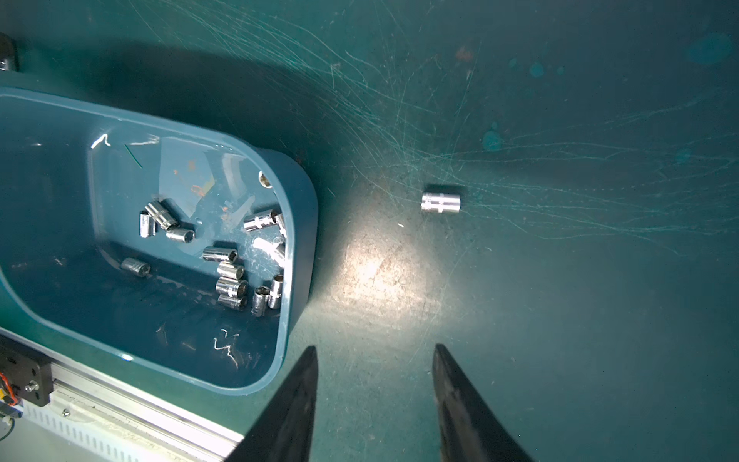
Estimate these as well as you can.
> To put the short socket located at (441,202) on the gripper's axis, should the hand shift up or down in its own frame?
up
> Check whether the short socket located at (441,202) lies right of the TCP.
yes
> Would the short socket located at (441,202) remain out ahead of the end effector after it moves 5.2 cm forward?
yes
